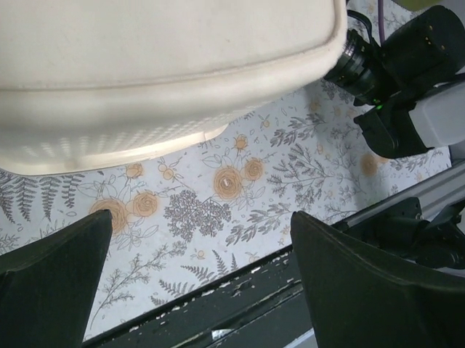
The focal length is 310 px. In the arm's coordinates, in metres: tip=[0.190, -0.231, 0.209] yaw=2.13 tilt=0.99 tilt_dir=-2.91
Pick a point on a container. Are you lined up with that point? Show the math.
Container: at (115, 72)
Going straight down, the gripper lands at: (120, 202)
Error right in the picture ≈ -0.041 m
Error up in the picture ≈ 0.062 m
Picture right, in the arm's axes = (cos(yaw), sin(yaw)) = (cos(2.13), sin(2.13)) = (-0.531, 0.848)
Picture up, in the arm's axes = (-sin(yaw), cos(yaw)) = (-0.848, -0.531)
Move = error right × picture right + error up × picture up = -0.041 × (-0.531, 0.848) + 0.062 × (-0.848, -0.531) = (-0.031, -0.068) m
Target = tip + move = (0.190, -0.231) + (-0.031, -0.068) = (0.159, -0.299) m
Length of the move = √((-0.031)² + (-0.068)²) = 0.075 m
Lined up (within 0.02 m)? 0.075 ≥ 0.02, so no
